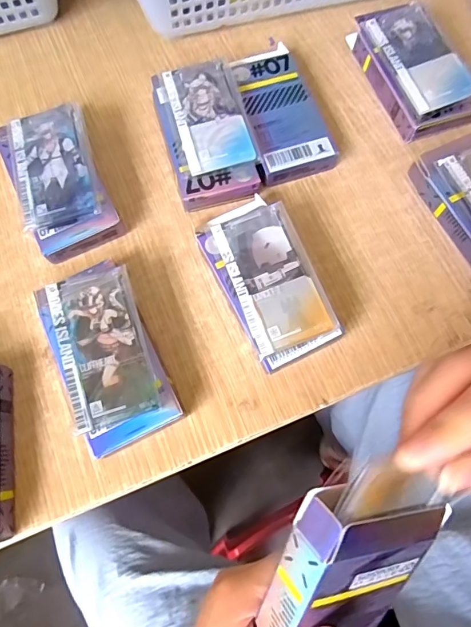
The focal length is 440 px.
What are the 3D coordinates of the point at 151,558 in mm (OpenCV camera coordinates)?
(-89, 260, 472)

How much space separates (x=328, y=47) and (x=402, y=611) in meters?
0.510

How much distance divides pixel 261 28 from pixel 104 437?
1.283ft

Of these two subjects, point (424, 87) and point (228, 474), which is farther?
point (228, 474)

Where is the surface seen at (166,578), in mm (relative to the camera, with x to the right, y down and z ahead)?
(-71, 272, 456)

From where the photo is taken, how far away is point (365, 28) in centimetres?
38.0

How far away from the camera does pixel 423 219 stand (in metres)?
0.352

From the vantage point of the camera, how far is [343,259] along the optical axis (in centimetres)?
34.2

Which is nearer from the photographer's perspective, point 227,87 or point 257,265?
point 257,265

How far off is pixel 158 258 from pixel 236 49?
221 mm

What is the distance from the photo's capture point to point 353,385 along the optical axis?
0.310 metres

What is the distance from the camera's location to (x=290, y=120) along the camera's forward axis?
35.8cm

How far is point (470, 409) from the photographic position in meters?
0.155

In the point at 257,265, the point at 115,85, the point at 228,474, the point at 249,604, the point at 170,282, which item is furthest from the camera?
the point at 228,474

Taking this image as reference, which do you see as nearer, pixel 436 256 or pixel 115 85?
pixel 436 256

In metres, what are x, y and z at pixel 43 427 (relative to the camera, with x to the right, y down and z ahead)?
(-0.131, 0.078, 0.303)

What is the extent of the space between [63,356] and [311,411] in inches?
6.60

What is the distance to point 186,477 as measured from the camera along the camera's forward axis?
89.8cm

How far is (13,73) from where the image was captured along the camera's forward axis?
15.73 inches

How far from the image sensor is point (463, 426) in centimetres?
15.4

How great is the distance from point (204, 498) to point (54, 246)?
71.0 cm

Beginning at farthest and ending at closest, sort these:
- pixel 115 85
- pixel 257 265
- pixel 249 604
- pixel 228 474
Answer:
pixel 228 474 → pixel 115 85 → pixel 257 265 → pixel 249 604

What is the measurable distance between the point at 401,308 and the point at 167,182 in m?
0.210
